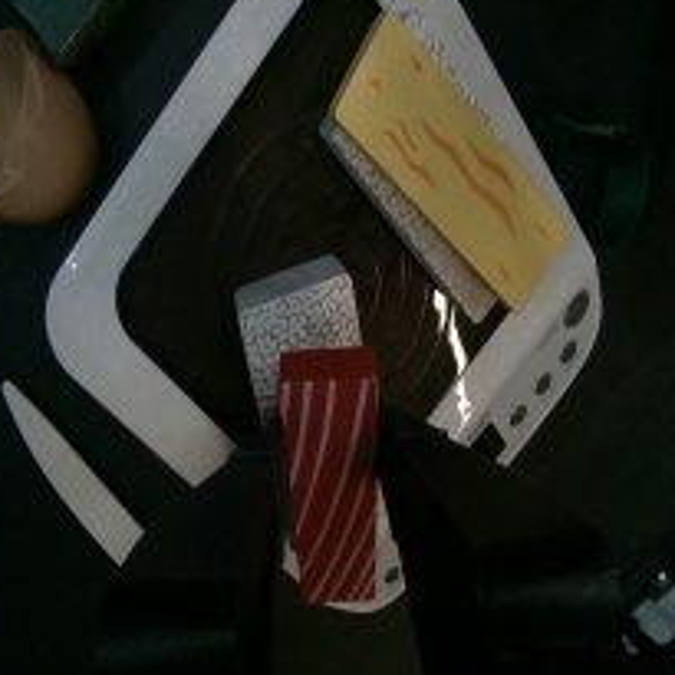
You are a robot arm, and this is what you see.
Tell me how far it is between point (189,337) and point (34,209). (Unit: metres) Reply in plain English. It's about 0.06 m.
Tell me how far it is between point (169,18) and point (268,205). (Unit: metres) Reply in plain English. It's about 0.06 m.
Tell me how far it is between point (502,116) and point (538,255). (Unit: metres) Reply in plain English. It's about 0.04 m.
